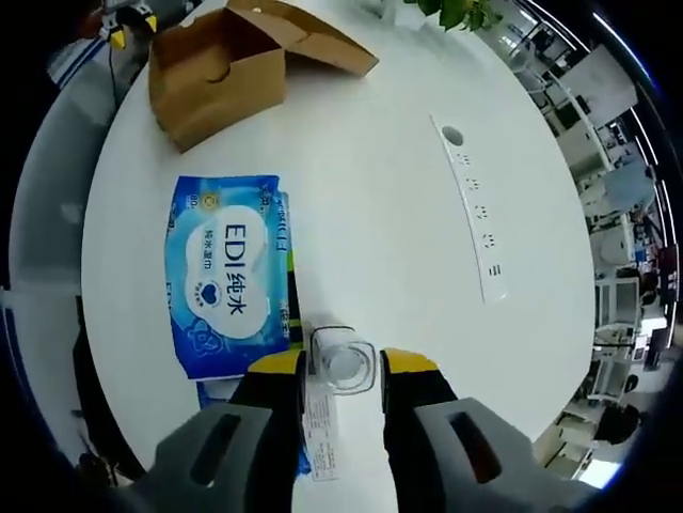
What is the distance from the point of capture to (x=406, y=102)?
0.285 metres

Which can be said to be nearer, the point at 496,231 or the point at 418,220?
the point at 418,220

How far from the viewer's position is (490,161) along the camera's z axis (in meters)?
0.298

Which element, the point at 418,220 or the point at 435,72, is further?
the point at 435,72

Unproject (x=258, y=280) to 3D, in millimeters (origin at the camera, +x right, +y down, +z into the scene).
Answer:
(-67, 22, 171)

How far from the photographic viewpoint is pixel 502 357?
242 millimetres

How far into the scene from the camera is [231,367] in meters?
0.149

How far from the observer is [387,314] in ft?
0.736

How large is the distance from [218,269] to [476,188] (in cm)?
33.5

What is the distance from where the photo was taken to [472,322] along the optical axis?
0.241 m

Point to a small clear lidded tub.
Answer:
(344, 361)

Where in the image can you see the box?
(218, 70)

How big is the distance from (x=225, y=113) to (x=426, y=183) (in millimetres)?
261

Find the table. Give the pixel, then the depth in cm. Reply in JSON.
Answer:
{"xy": [406, 235], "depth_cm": 24.3}

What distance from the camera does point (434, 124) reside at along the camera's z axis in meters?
0.286

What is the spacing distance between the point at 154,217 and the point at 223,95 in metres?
0.159

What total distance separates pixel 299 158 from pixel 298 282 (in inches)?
5.39

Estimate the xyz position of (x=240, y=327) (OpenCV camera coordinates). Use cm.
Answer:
(-8.2, 6.0, 16.0)

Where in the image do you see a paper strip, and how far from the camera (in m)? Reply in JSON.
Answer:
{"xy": [320, 428], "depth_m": 0.136}

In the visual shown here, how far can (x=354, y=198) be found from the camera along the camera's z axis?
0.785 feet
